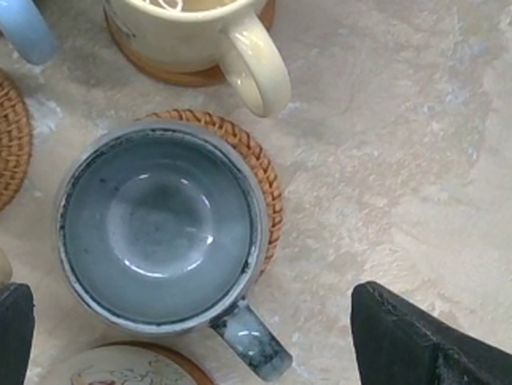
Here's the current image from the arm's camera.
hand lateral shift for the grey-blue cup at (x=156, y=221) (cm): 1.9 left
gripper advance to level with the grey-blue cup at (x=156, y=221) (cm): 12.2
